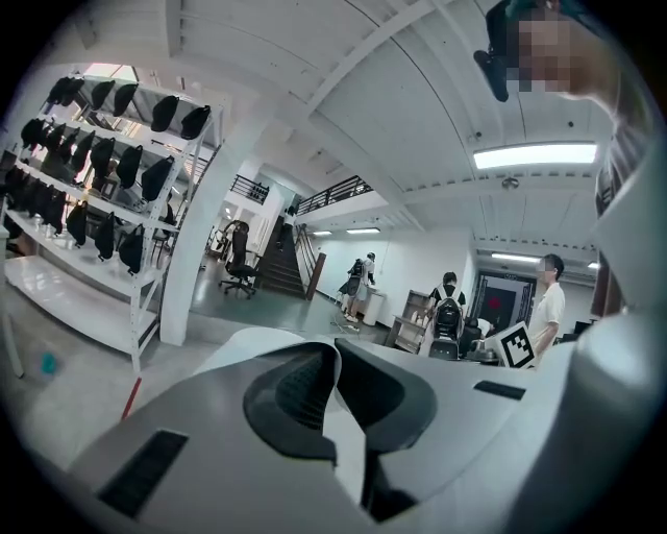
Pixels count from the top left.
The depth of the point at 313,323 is 237.5 cm.
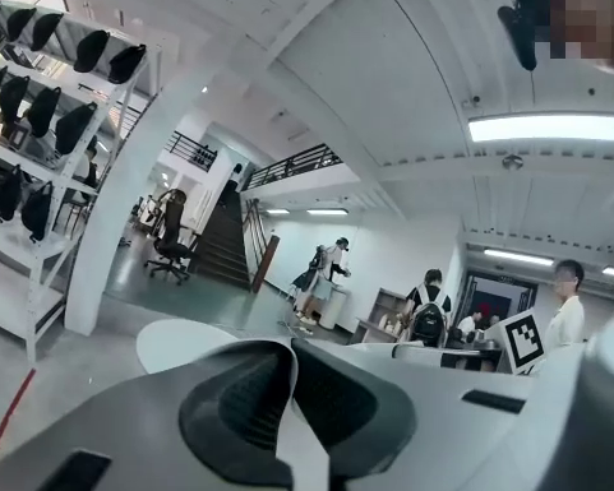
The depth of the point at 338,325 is 365.7 cm.
